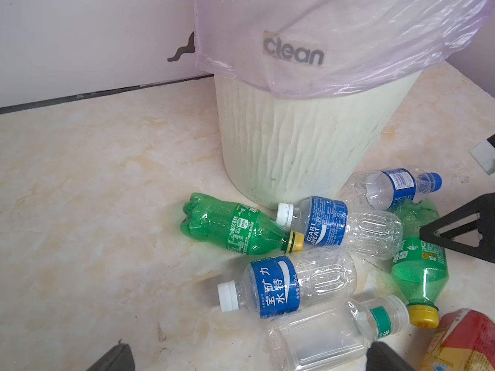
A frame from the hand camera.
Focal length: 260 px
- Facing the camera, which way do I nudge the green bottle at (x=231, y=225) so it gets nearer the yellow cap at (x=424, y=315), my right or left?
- Left.
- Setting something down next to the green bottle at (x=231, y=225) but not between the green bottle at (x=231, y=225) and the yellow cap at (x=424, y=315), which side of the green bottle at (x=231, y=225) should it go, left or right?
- Left.
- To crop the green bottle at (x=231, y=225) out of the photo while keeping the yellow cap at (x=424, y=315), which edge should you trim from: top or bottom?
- Top.
